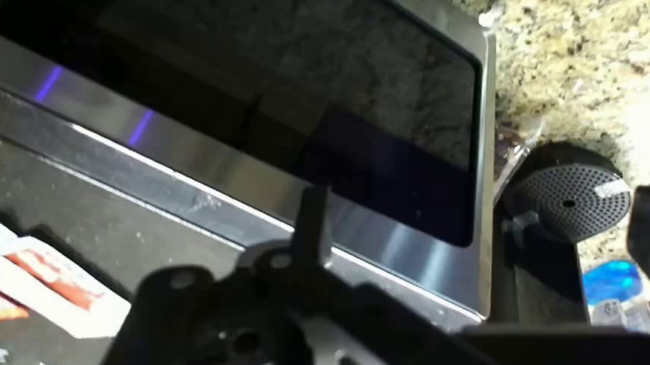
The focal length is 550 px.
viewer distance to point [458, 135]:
34.3 cm
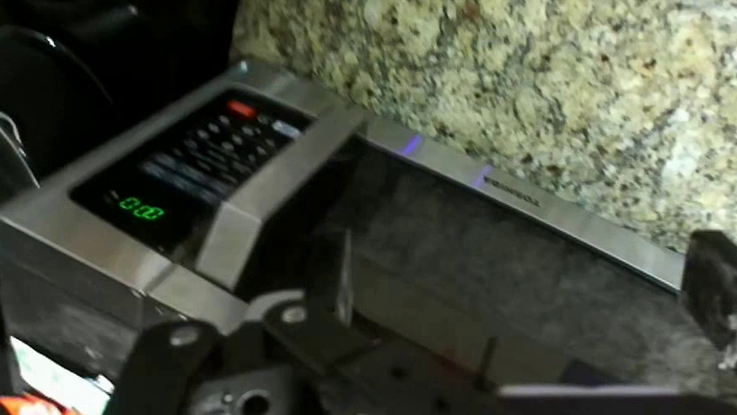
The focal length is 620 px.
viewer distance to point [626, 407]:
9.3 cm
